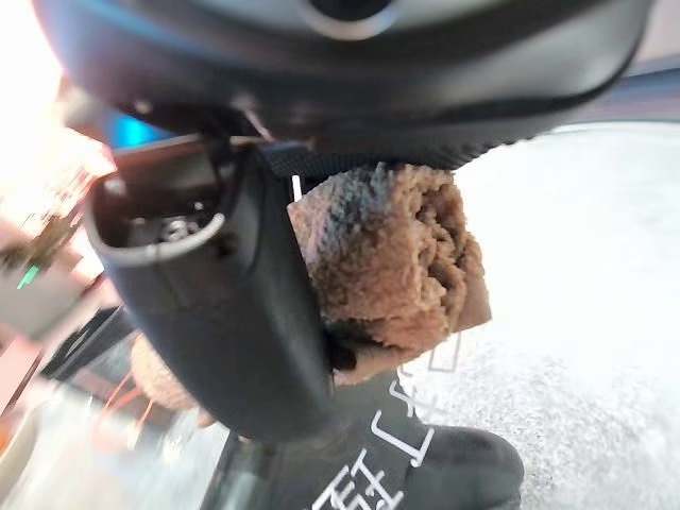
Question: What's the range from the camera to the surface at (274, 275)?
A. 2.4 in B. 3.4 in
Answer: A. 2.4 in

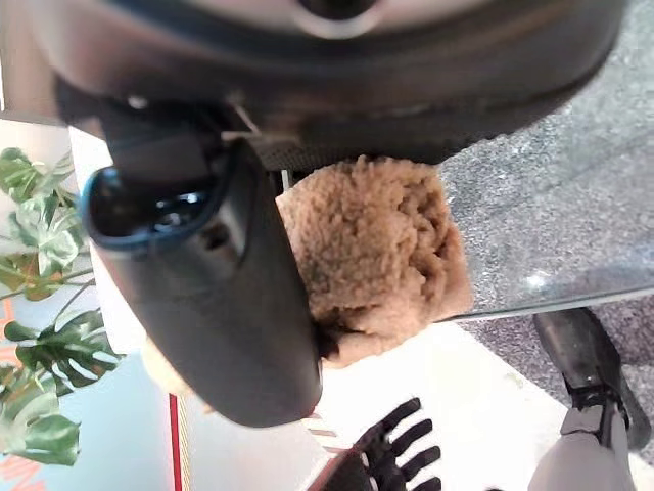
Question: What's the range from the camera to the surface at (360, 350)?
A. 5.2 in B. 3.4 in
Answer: B. 3.4 in

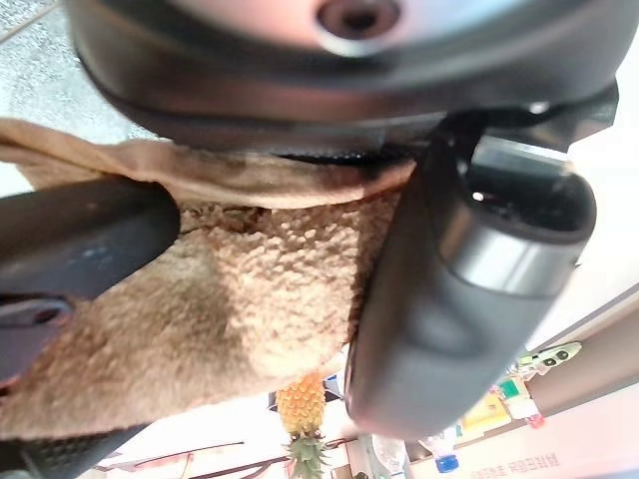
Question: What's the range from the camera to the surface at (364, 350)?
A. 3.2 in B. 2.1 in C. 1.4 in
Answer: A. 3.2 in

